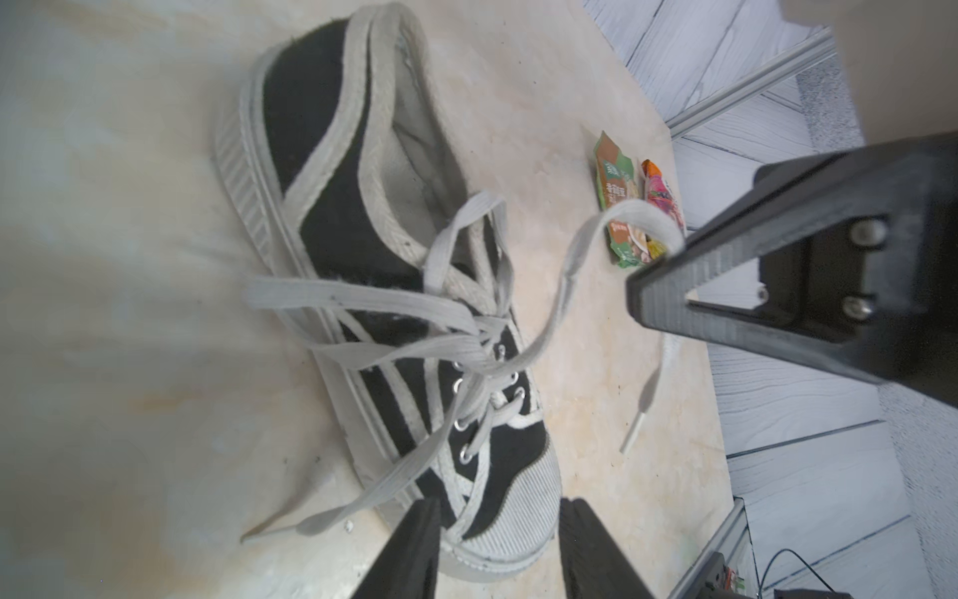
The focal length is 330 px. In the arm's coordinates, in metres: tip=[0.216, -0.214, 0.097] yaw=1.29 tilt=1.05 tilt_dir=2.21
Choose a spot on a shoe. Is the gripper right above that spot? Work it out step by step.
Shoe: pixel (377, 242)
Going straight down, the gripper lands at: (398, 486)
Offset right in the picture: about -0.033 m
Offset up in the picture: about 0.072 m
Picture right, in the arm's axes = (cos(yaw), sin(yaw)) = (cos(1.29), sin(1.29)) = (0.277, 0.961)
Picture up, in the arm's axes = (-sin(yaw), cos(yaw)) = (-0.961, 0.277)
Move = offset right * picture right + offset up * picture up = -0.033 * (0.277, 0.961) + 0.072 * (-0.961, 0.277) = (-0.078, -0.012) m
New position = tip + move = (0.216, -0.214) + (-0.078, -0.012) = (0.138, -0.226) m
Length of the move = sqrt((-0.078)^2 + (-0.012)^2) = 0.079 m
Lined up (within 0.02 m)? 0.079 >= 0.02, so no
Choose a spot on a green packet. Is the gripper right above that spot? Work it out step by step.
Green packet: pixel (616, 183)
Going straight down, the gripper lands at: (398, 486)
Offset right in the picture: about 0.273 m
Offset up in the picture: about 0.280 m
Picture right, in the arm's axes = (cos(yaw), sin(yaw)) = (cos(1.29), sin(1.29)) = (0.277, 0.961)
Picture up, in the arm's axes = (-sin(yaw), cos(yaw)) = (-0.961, 0.277)
Move = offset right * picture right + offset up * picture up = 0.273 * (0.277, 0.961) + 0.280 * (-0.961, 0.277) = (-0.193, 0.340) m
New position = tip + move = (0.216, -0.214) + (-0.193, 0.340) = (0.023, 0.126) m
Length of the move = sqrt((-0.193)^2 + 0.340^2) = 0.391 m
Lined up (within 0.02 m)? 0.391 >= 0.02, so no
